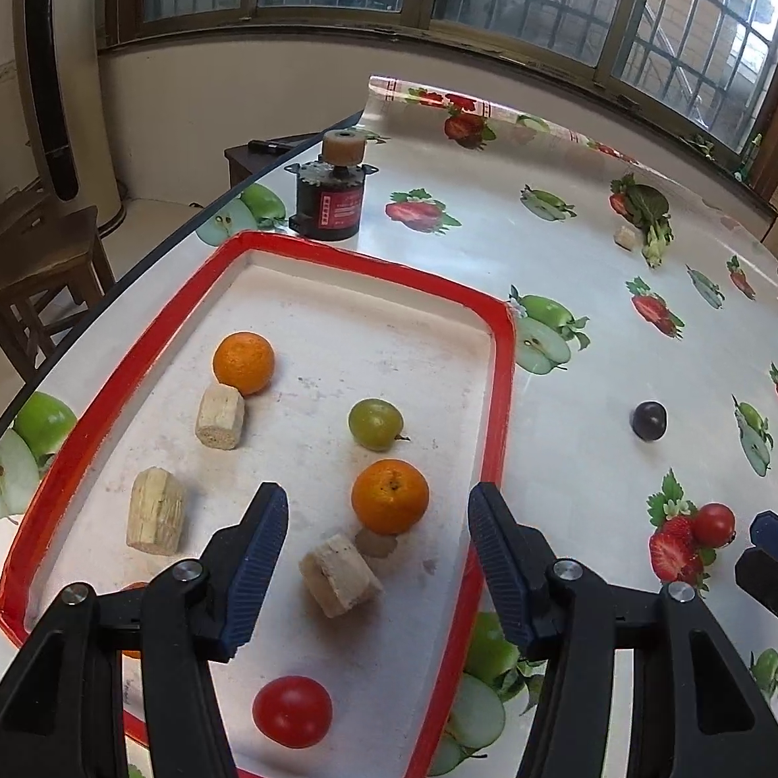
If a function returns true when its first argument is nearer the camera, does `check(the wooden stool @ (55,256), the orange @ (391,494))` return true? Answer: no
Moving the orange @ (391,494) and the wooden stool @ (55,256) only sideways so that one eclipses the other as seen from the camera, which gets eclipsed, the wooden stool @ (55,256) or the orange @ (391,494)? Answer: the wooden stool
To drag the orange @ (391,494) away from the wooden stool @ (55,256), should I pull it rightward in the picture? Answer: yes
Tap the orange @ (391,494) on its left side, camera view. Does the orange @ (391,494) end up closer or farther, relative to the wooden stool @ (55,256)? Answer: farther
